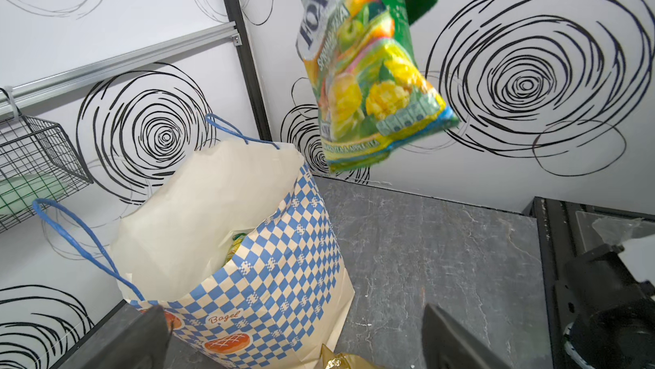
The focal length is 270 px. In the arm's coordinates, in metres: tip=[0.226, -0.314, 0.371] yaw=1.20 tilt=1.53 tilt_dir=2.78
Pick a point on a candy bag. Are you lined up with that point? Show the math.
Candy bag: pixel (368, 76)
Going straight down, the gripper lands: below the picture
Gap right in the picture ≈ 0.059 m
Gap up in the picture ≈ 0.123 m
Picture right, in the arm's axes = (cos(yaw), sin(yaw)) = (cos(1.20), sin(1.20)) = (0.362, 0.932)
Picture up, in the arm's axes = (-sin(yaw), cos(yaw)) = (-0.932, 0.362)
Move = gap right × picture right + gap up × picture up = 0.059 × (0.362, 0.932) + 0.123 × (-0.932, 0.362) = (-0.093, 0.100) m
Goal = tip + move = (0.226, -0.314) + (-0.093, 0.100) = (0.133, -0.214) m
Length of the move = √((-0.093)² + 0.100²) = 0.137 m
Lined up (within 0.02 m)? 0.137 ≥ 0.02, so no
